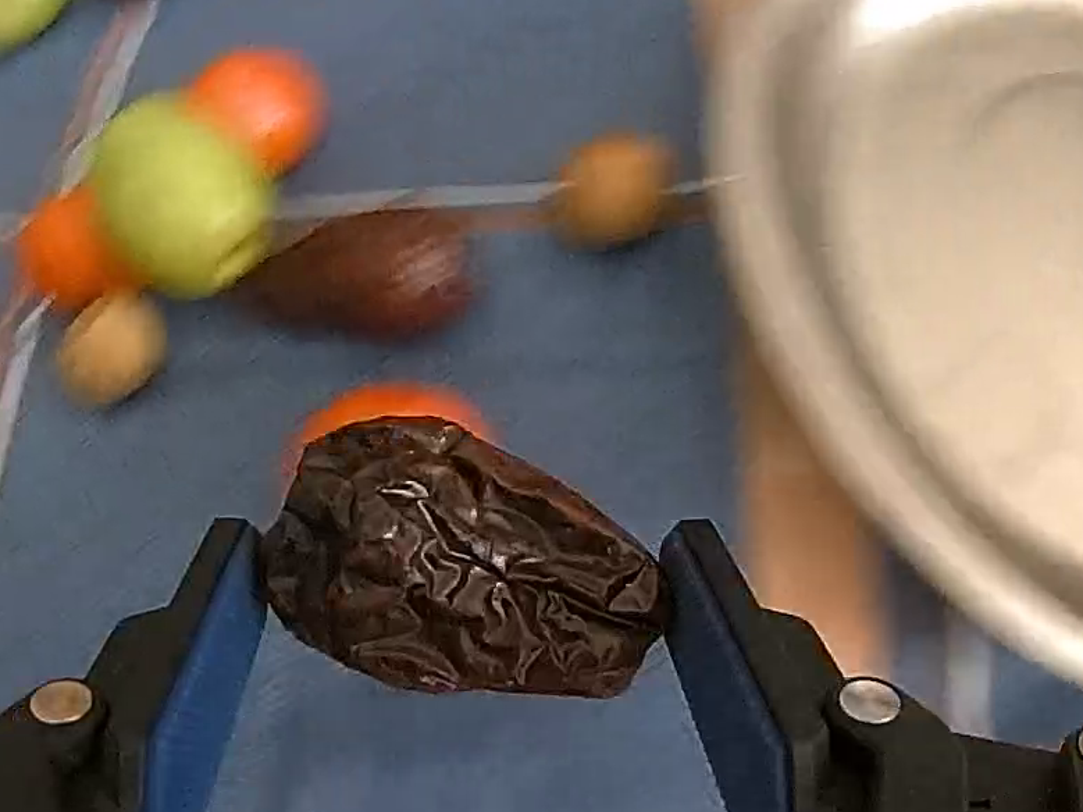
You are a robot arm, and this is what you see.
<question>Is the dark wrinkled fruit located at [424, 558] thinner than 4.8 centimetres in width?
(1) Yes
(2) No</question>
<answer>(1) Yes</answer>
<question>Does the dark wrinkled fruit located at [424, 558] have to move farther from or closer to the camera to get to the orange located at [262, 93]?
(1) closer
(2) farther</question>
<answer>(2) farther</answer>
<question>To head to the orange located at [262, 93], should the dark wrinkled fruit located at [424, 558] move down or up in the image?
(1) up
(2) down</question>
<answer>(1) up</answer>
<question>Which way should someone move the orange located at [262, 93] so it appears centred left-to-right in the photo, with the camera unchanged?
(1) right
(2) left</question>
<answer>(1) right</answer>
